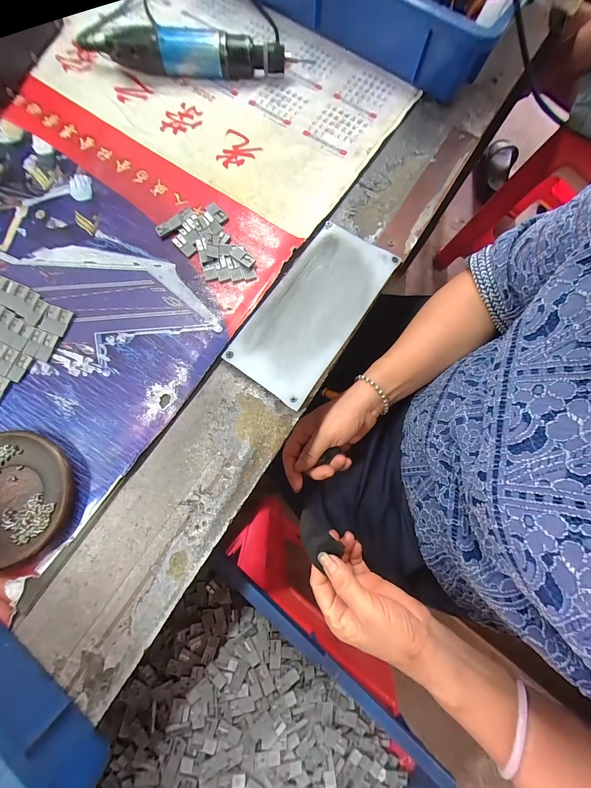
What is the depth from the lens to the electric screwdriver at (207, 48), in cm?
37.2
